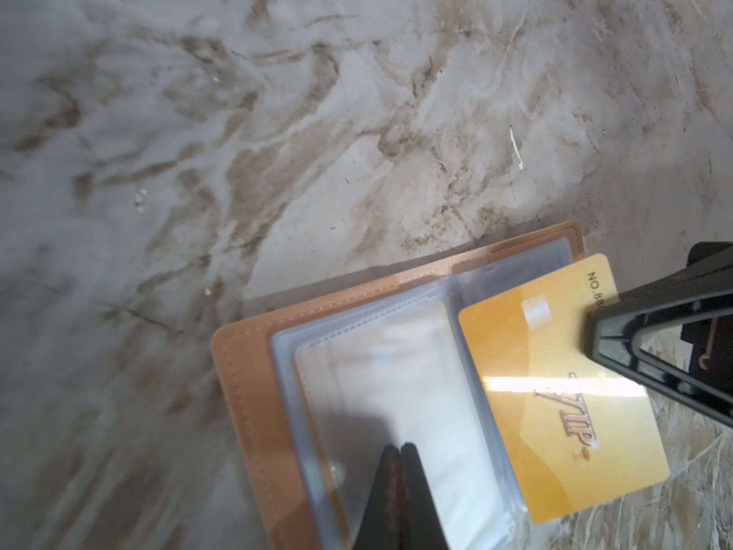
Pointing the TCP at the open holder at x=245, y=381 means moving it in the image up.
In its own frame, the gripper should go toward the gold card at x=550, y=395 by 6 centimetres right and 1 centimetre up.
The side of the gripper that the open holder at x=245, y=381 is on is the left.
